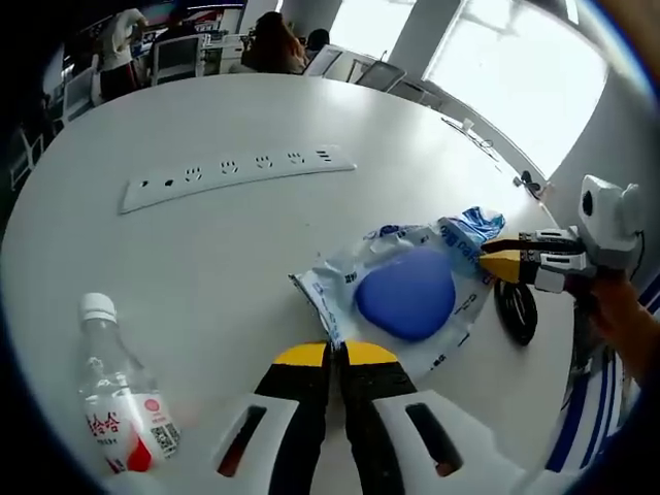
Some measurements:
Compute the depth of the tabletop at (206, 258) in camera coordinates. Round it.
15 centimetres.
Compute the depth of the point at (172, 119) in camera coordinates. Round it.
25 centimetres.
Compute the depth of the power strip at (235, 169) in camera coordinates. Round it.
21 centimetres.
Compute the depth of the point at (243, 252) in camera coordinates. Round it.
16 centimetres.
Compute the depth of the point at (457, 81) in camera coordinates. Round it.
157 centimetres.
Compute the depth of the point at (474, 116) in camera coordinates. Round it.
157 centimetres.
